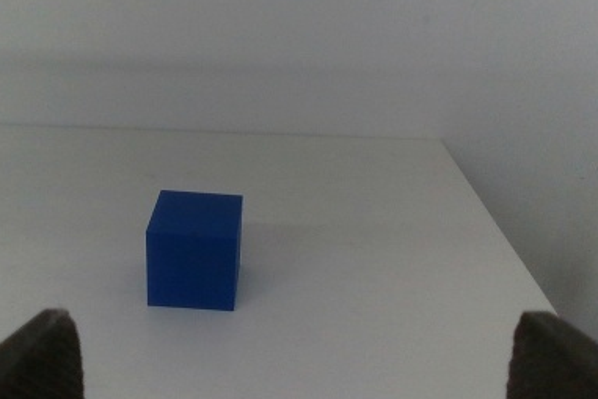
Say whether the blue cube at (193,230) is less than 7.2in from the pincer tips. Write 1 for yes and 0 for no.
0
